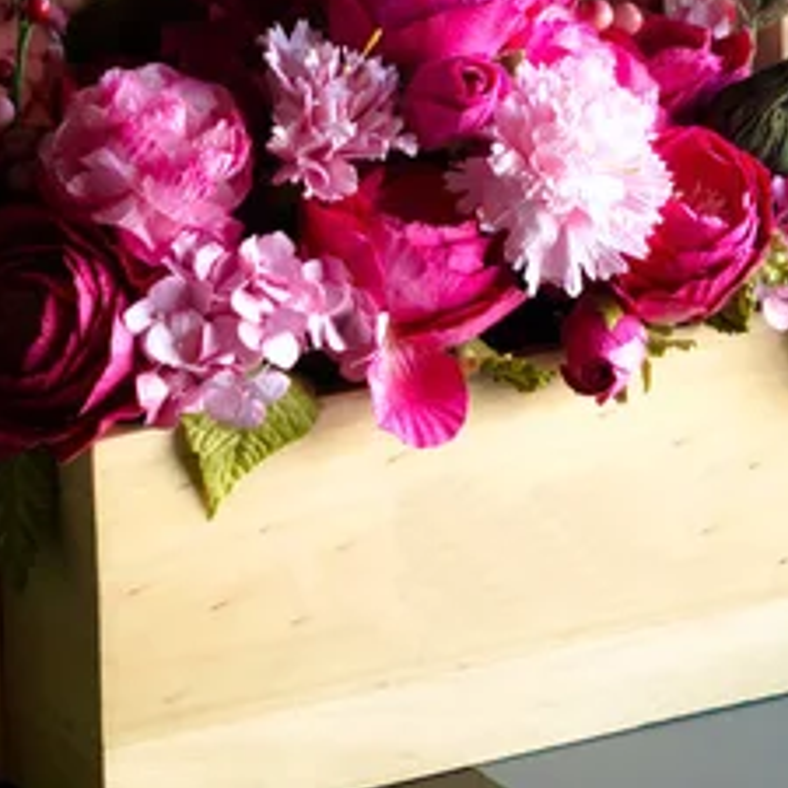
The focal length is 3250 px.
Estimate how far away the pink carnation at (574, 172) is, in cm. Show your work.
Opposite edges: (512, 73), (648, 253)
Physical size ≈ 8.5 cm
Apparent size = √((648 − 512)² + (253 − 73)²) = 226 px
Distance = focal length × physical size / apparent size = 3250 × 8.5 / 226 = 122.2 cm
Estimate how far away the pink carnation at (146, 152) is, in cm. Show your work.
Opposite edges: (67, 101), (234, 212)
Physical size ≈ 7.4 cm
Apparent size = √((234 − 67)² + (212 − 101)²) = 201 px
Distance = focal length × physical size / apparent size = 3250 × 7.4 / 201 = 119.7 cm
